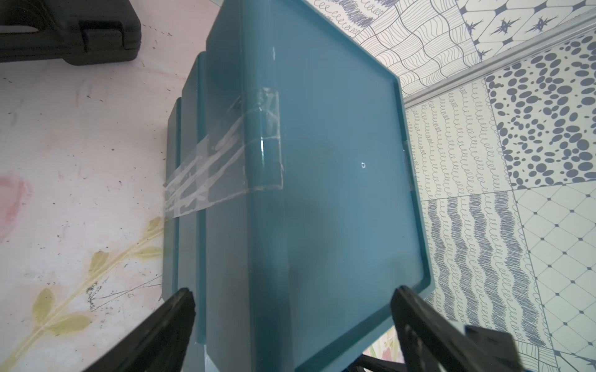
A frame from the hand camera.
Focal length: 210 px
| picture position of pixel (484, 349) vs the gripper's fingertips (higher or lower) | lower |
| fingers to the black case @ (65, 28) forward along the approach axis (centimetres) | 16.1 |
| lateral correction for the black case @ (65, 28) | left |
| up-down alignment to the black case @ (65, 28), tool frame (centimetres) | 11.8 up |
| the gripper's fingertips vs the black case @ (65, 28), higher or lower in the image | lower |
